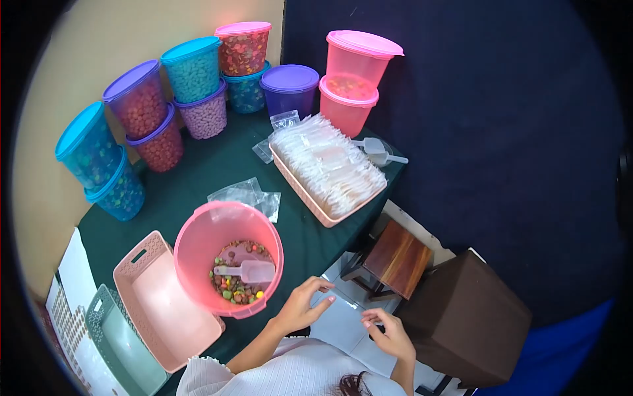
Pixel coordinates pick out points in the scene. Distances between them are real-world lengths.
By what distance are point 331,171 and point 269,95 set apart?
373 millimetres

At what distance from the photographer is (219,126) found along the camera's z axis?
0.670m

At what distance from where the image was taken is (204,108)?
0.557 meters

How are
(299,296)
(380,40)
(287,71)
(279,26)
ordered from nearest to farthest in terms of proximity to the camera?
(299,296), (380,40), (287,71), (279,26)

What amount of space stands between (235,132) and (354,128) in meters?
0.458

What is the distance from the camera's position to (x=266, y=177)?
0.611m

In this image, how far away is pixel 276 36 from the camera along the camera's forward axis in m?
0.763

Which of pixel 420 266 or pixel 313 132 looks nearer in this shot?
pixel 313 132

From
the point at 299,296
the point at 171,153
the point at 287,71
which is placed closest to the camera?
the point at 299,296

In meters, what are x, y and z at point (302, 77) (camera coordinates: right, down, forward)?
(-0.068, -0.413, 0.645)

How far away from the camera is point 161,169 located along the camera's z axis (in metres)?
0.544

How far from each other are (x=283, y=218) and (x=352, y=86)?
48.4 cm

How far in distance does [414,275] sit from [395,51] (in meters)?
0.904

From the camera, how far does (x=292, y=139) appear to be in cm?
56.7

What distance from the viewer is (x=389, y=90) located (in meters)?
0.652

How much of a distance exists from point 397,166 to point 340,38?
0.481 meters

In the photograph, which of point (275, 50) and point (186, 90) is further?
point (275, 50)

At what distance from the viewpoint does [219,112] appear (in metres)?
0.627

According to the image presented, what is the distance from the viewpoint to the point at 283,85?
0.637 metres

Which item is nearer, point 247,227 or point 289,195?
point 247,227

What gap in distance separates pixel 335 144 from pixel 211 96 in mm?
446

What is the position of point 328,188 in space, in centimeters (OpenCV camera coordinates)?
(1.7, -0.9, 51.0)

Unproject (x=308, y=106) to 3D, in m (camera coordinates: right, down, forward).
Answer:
(-0.048, -0.321, 0.714)
